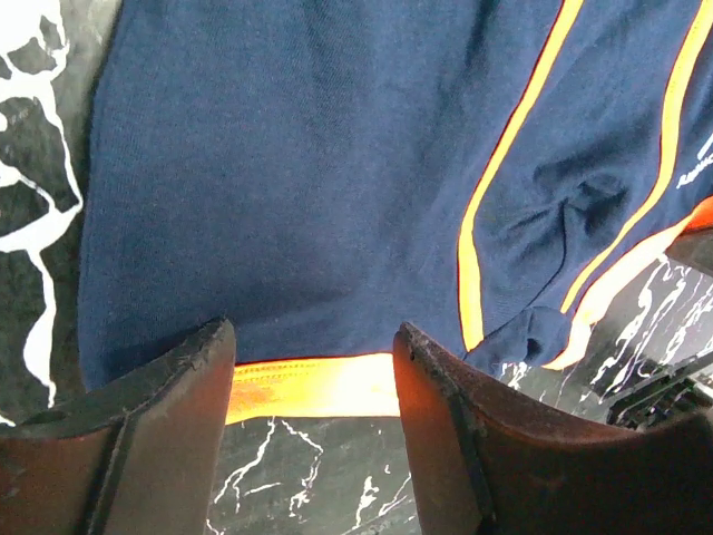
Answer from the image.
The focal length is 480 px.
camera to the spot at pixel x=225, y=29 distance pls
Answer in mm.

105

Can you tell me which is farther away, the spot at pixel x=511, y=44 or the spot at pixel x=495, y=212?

spot at pixel x=495, y=212

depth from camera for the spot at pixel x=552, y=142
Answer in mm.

183

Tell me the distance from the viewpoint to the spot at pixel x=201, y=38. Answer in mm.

103

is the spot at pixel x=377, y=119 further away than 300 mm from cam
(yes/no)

no

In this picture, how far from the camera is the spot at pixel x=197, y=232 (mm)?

126

